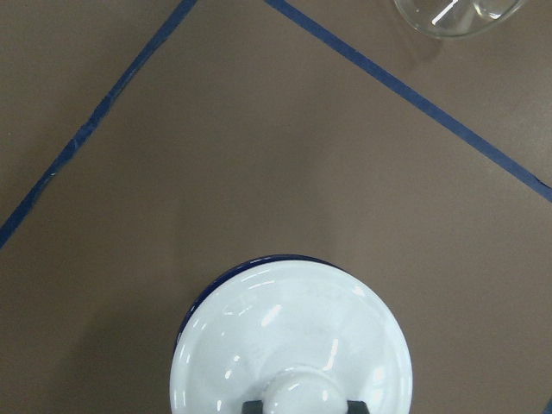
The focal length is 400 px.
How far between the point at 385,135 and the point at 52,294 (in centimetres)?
26.9

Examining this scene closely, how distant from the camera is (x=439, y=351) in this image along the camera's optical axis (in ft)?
0.949

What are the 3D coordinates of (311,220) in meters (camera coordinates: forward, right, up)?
(0.295, 0.026, -0.008)

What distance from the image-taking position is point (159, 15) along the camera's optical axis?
305mm

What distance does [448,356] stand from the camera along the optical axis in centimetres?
28.9

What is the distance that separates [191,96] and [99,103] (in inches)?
2.65

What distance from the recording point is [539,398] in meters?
0.288

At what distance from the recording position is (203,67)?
0.994 feet

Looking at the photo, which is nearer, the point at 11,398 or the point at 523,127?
the point at 11,398

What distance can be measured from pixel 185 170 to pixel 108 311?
11.5cm

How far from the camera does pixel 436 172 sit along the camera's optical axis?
0.300 metres

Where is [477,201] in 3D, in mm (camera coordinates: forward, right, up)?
(299, 150, 6)

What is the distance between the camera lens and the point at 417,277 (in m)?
0.293

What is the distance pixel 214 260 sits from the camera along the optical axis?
0.291 meters

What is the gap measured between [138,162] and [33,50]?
0.118 meters

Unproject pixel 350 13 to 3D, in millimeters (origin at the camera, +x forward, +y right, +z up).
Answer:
(309, 57, 151)

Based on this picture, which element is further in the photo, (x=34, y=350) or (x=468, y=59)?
(x=468, y=59)

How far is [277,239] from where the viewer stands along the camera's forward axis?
0.293m

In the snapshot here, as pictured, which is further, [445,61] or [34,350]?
[445,61]

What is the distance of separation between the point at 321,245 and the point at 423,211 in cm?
8.0

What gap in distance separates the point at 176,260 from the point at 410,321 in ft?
0.575
